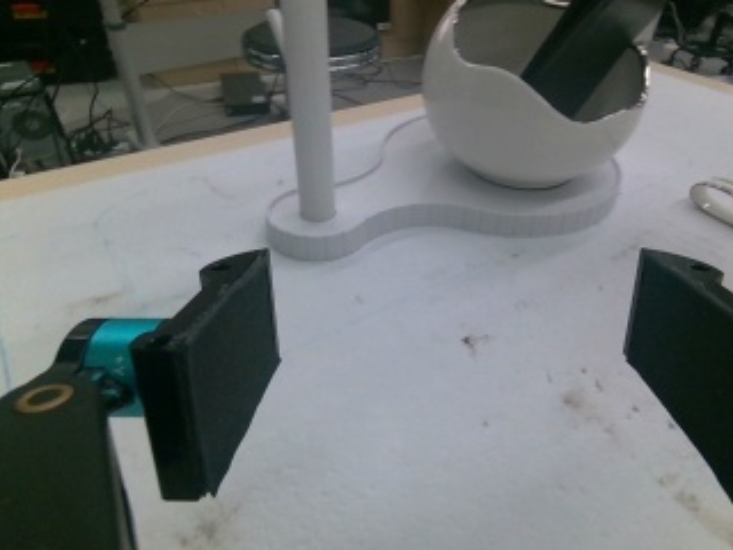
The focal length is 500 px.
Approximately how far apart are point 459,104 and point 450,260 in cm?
8.7

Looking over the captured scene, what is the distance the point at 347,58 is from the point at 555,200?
883 mm

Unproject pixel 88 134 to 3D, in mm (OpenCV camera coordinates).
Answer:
(-936, -477, 1759)

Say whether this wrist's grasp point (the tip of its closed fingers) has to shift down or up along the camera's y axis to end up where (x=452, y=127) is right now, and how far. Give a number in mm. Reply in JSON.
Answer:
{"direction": "up", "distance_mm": 94}

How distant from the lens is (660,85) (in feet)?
1.714

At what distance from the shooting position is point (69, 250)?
0.919 feet

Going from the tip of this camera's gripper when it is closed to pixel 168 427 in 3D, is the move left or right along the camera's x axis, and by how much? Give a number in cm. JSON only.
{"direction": "left", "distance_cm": 4.7}

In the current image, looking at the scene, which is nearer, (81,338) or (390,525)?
(81,338)

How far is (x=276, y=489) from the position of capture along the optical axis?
0.565 feet

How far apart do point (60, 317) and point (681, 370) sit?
251mm

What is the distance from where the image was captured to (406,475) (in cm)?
17.5

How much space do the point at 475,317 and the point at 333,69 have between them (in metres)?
0.943

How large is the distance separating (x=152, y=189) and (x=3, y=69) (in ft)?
4.863

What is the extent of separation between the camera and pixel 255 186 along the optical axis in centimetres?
33.6

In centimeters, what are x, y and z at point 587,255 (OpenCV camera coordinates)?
(12.8, -1.1, 27.6)

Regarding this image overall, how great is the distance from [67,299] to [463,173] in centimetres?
23.4

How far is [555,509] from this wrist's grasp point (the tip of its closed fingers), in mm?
99

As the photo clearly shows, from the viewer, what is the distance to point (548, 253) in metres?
0.278

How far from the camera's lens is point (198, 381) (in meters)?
0.074

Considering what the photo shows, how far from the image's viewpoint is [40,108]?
137.2 cm

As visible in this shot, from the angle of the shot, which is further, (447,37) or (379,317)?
(447,37)

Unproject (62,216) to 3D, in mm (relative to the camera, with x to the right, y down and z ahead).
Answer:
(-178, -34, 307)

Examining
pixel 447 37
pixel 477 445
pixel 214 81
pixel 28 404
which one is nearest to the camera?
pixel 28 404

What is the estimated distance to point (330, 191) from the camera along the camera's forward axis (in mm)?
275

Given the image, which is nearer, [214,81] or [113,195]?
[113,195]

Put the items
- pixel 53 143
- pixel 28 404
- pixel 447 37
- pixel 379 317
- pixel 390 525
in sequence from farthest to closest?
pixel 53 143, pixel 447 37, pixel 379 317, pixel 390 525, pixel 28 404

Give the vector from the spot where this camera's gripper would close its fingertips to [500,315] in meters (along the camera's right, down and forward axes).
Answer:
(0.047, 0.012, 0.126)
